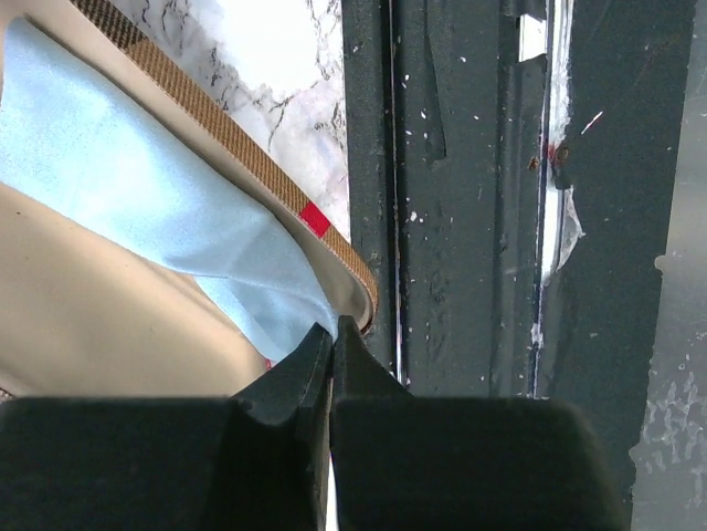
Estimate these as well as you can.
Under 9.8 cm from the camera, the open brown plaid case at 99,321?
Nope
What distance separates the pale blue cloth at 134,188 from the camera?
It's 12.9 cm away.
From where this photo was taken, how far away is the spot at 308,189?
Depth: 16.8 cm.
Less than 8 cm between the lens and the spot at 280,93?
Nope
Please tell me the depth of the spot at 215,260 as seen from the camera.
Somewhere near 13.3 cm.
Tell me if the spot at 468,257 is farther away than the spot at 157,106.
Yep
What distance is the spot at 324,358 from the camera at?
Around 10.3 cm.
